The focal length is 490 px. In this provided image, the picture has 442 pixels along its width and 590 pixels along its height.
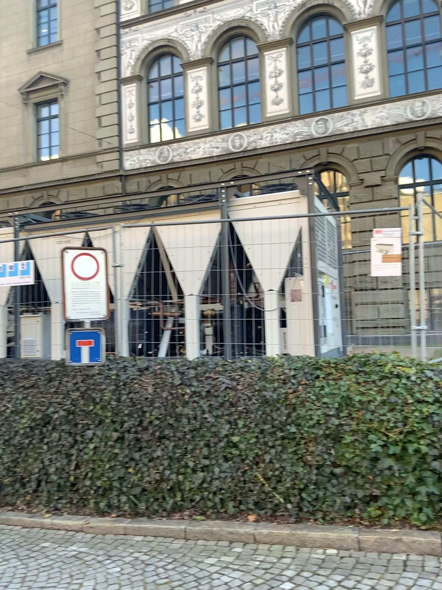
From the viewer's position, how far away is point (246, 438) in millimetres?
4352

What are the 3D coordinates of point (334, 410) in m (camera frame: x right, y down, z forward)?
(0.96, 1.02, 4.12)

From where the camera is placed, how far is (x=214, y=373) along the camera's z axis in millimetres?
4711

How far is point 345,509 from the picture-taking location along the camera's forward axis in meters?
3.99

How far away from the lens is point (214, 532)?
413 centimetres

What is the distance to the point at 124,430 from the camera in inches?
191

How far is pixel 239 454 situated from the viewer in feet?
14.3

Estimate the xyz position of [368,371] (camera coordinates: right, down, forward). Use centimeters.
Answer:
(126, 70, 417)

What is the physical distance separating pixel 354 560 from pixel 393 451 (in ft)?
2.78

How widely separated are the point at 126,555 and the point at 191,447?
1.04 metres

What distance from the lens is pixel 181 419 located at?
464cm

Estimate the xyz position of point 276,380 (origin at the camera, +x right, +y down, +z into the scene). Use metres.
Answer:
(0.51, 0.83, 4.43)

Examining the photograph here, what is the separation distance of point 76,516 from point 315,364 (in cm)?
274

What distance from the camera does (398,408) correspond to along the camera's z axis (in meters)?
3.92

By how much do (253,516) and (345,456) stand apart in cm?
100

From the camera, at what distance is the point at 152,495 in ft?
15.3
